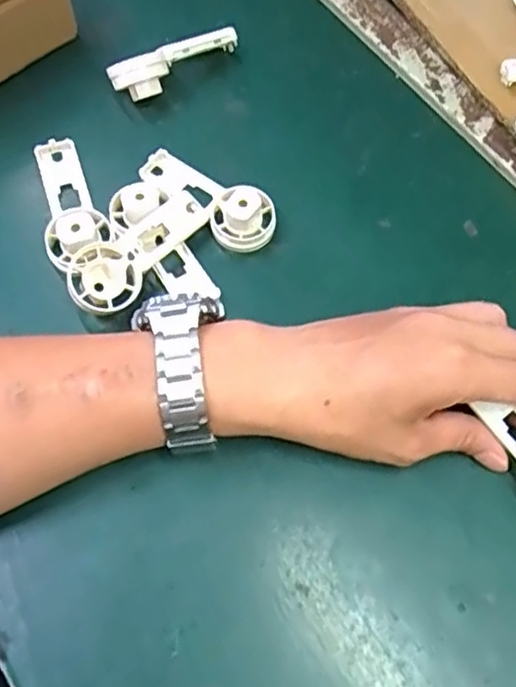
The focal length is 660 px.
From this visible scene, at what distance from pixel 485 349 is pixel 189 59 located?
0.951 feet

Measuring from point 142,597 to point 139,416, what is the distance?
3.61 inches

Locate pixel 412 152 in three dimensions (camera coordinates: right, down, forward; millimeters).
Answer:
(104, -128, 432)

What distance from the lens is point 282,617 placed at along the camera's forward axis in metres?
0.335

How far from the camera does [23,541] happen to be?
1.140 ft

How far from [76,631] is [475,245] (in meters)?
0.313

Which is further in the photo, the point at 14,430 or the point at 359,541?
the point at 359,541

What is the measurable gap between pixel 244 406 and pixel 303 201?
6.55 inches

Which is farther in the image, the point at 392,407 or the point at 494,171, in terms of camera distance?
the point at 494,171

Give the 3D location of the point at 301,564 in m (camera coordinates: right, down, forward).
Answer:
(0.022, 0.109, 0.342)

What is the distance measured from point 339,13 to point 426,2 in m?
0.068

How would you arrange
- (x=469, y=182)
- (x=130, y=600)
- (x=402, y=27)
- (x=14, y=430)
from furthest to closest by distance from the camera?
1. (x=402, y=27)
2. (x=469, y=182)
3. (x=130, y=600)
4. (x=14, y=430)

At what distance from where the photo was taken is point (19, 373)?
31.0 centimetres

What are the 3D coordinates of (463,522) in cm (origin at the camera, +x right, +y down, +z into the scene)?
(10.8, 9.3, 35.3)

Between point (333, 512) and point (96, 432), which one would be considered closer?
point (96, 432)

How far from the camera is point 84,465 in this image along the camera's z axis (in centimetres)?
32.9

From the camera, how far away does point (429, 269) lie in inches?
16.29

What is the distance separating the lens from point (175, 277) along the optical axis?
39.7 cm

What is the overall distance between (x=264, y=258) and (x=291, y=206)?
0.041m

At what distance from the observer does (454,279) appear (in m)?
0.412

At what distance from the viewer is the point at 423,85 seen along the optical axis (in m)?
0.465

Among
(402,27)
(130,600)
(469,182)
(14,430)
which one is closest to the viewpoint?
(14,430)

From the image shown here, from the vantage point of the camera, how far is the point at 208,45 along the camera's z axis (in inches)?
17.43
